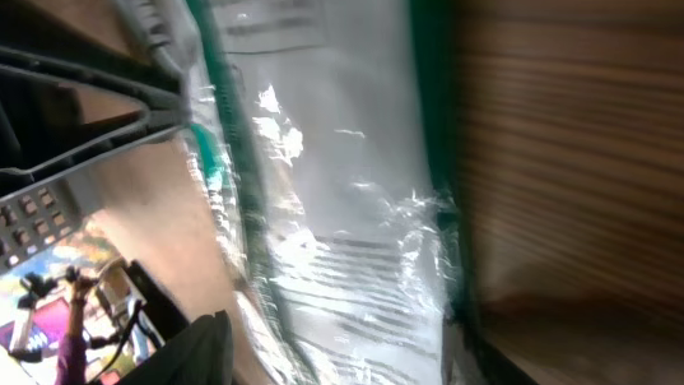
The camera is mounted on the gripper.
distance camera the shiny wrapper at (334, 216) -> 102 millimeters from the camera.
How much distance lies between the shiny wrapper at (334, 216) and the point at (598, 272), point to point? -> Approximately 56 millimeters.
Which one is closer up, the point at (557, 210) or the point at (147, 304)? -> That would be the point at (557, 210).
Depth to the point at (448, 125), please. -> Roughly 76 millimeters from the viewpoint.
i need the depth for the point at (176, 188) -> 235 millimeters from the camera.
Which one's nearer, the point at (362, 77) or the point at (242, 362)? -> the point at (362, 77)
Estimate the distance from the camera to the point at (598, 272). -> Close to 68 millimeters.
